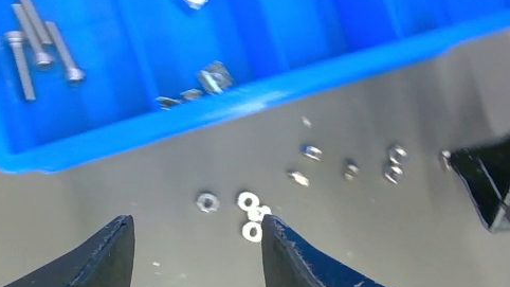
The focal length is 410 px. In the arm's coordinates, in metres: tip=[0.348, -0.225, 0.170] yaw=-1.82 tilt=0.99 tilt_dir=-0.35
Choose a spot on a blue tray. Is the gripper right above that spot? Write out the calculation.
Blue tray: at (323, 2)
Where the gripper would land: (165, 222)
Offset right in the picture: about 0.121 m
Offset up in the picture: about 0.170 m
Picture right, in the arm's axes = (cos(yaw), sin(yaw)) = (cos(-1.82), sin(-1.82)) = (-0.247, -0.969)
Picture up, in the arm's axes = (-sin(yaw), cos(yaw)) = (0.969, -0.247)
Move = offset right * picture right + offset up * picture up = 0.121 * (-0.247, -0.969) + 0.170 * (0.969, -0.247) = (0.135, -0.159) m
Target = tip + move = (0.348, -0.225) + (0.135, -0.159) = (0.483, -0.384) m
Distance to move = sqrt(0.135^2 + (-0.159)^2) = 0.209 m
Lined up (within 0.02 m)? 0.209 >= 0.02, so no
